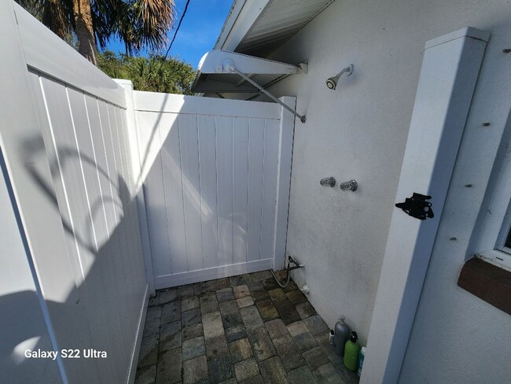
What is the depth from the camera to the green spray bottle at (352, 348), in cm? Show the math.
Opposite edges: (353, 330), (349, 370)
True size across the view: about 28.3 cm
Size in pixels = sqrt((353 - 349)^2 + (370 - 330)^2) = 40 px
Focal length: about 210 px
Depth = focal length * true size / size in pixels = 210 * 28.3 / 40 = 148.6 cm
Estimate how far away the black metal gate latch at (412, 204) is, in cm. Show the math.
Opposite edges: (394, 204), (434, 213)
True size across the view: about 17.4 cm
Size in pixels = sqrt((434 - 394)^2 + (213 - 204)^2) = 41 px
Depth = focal length * true size / size in pixels = 210 * 17.4 / 41 = 89.1 cm
